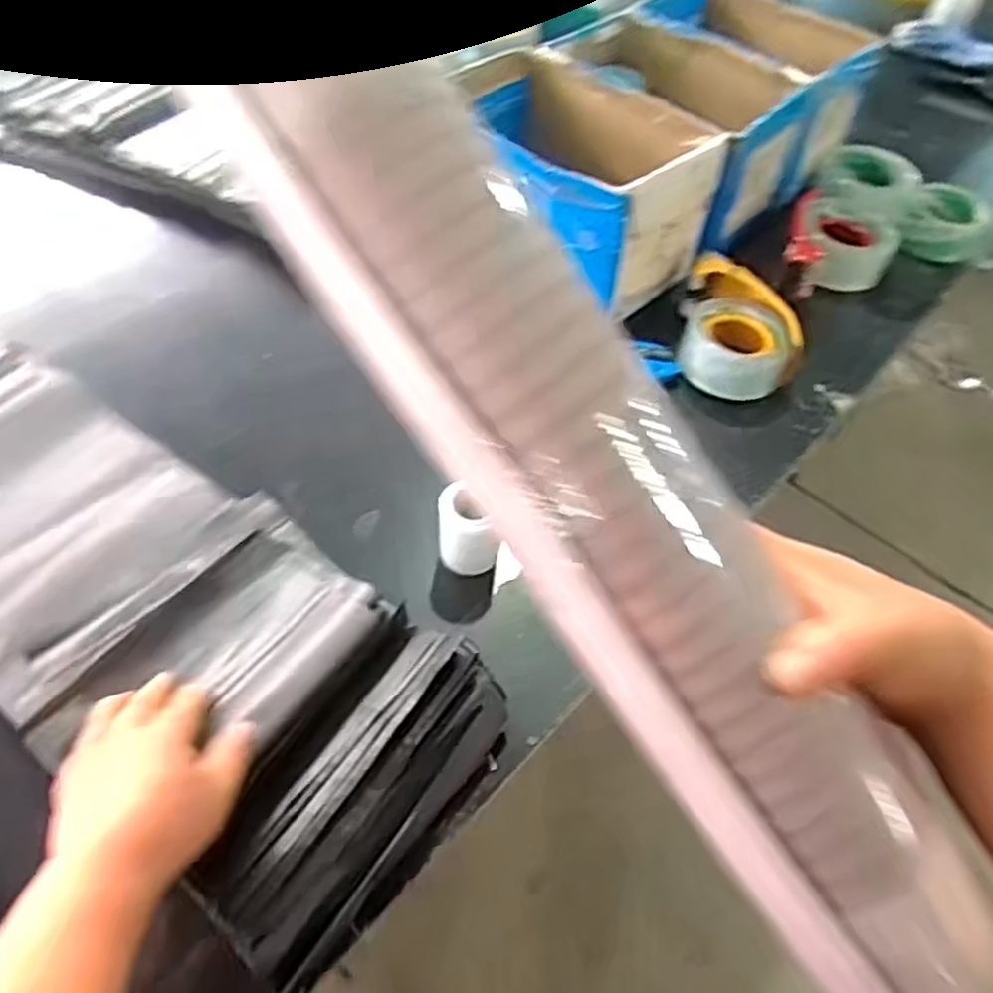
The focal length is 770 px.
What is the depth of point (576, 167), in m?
0.75
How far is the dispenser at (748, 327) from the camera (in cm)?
77.7
